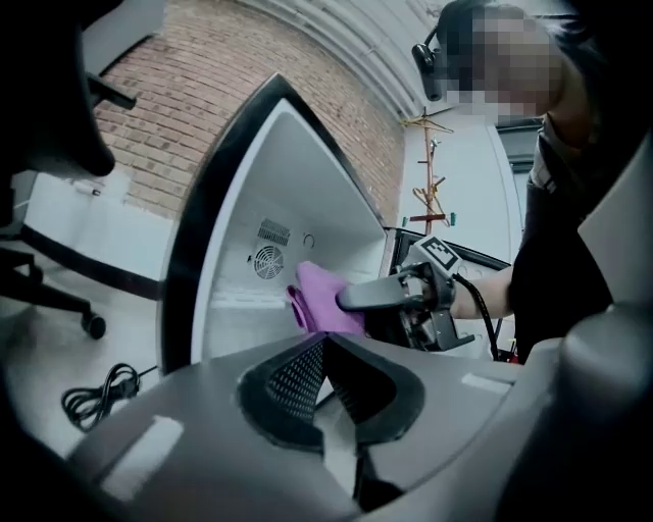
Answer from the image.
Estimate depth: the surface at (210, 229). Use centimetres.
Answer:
8.5 cm
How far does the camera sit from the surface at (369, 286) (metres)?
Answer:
0.172 m
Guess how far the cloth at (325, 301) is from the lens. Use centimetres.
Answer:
17.3 cm
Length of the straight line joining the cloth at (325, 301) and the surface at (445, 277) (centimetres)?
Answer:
15.1 cm
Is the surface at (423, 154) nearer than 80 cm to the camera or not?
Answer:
No
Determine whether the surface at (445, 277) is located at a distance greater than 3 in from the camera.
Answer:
Yes
